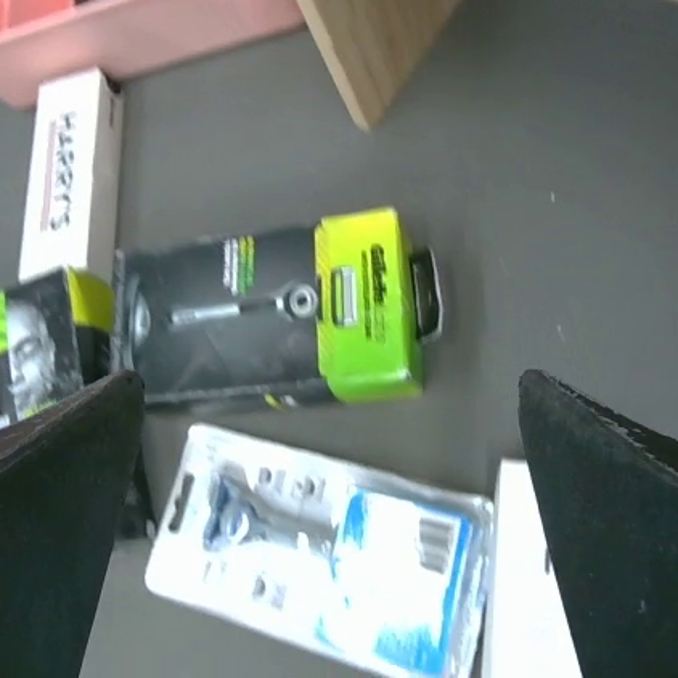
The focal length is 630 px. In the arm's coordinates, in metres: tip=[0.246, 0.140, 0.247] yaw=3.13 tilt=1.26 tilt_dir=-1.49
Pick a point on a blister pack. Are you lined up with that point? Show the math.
Blister pack: pixel (354, 564)
Where the gripper would land if it went straight down: (451, 475)
Offset right in the image ≈ -0.052 m
Offset up in the image ≈ -0.048 m
Image right, in the arm's axes = (cos(yaw), sin(yaw)) = (cos(3.13), sin(3.13)) = (-1.000, 0.012)
Image up, in the arm's axes = (-sin(yaw), cos(yaw)) = (-0.012, -1.000)
Move = offset right · image right + offset up · image up = -0.052 · (-1.000, 0.012) + (-0.048) · (-0.012, -1.000) = (0.053, 0.047) m
Goal = tip + move = (0.246, 0.140) + (0.053, 0.047) = (0.299, 0.187) m
Distance to move = √(0.053² + 0.047²) = 0.071 m
Lined up (within 0.02 m)? 0.071 ≥ 0.02, so no
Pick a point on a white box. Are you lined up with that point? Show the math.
White box: pixel (79, 116)
Where the gripper would land if it went straight down: (451, 475)
Offset right in the image ≈ -0.258 m
Offset up in the image ≈ 0.264 m
Image right, in the arm's axes = (cos(yaw), sin(yaw)) = (cos(3.13), sin(3.13)) = (-1.000, 0.012)
Image up, in the arm's axes = (-sin(yaw), cos(yaw)) = (-0.012, -1.000)
Move = offset right · image right + offset up · image up = -0.258 · (-1.000, 0.012) + 0.264 · (-0.012, -1.000) = (0.255, -0.267) m
Goal = tip + move = (0.246, 0.140) + (0.255, -0.267) = (0.501, -0.127) m
Distance to move = √(0.255² + (-0.267)²) = 0.369 m
Lined up (within 0.02 m)? 0.369 ≥ 0.02, so no
